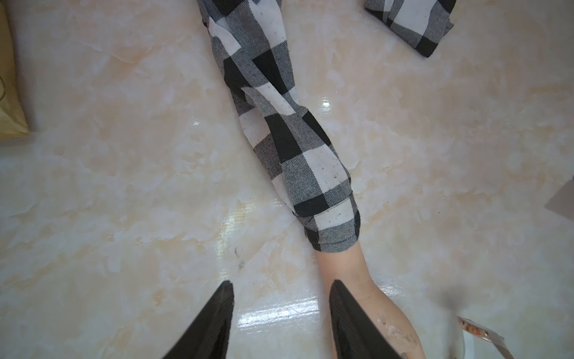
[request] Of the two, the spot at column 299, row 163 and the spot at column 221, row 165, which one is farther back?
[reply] spot at column 221, row 165
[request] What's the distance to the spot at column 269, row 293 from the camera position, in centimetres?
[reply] 21.5
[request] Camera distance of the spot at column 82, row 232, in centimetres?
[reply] 20.4
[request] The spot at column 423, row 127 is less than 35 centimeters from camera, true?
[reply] yes
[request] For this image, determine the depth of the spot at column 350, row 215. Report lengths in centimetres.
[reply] 17.5
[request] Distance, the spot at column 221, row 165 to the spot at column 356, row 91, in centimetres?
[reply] 18.2
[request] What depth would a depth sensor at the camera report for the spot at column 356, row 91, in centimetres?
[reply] 24.7
